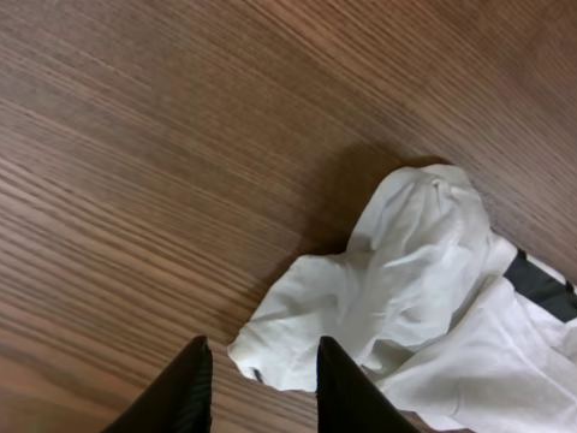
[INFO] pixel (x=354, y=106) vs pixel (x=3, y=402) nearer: Pixel (x=354, y=106)
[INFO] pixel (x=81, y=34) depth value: 16.7 cm
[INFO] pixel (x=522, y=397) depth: 25.6 cm
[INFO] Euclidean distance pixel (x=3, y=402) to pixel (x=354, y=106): 28.5 cm
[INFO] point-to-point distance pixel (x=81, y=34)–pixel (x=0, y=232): 11.1 cm
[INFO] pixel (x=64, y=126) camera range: 18.1 cm
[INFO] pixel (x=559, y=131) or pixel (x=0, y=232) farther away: Pixel (x=559, y=131)
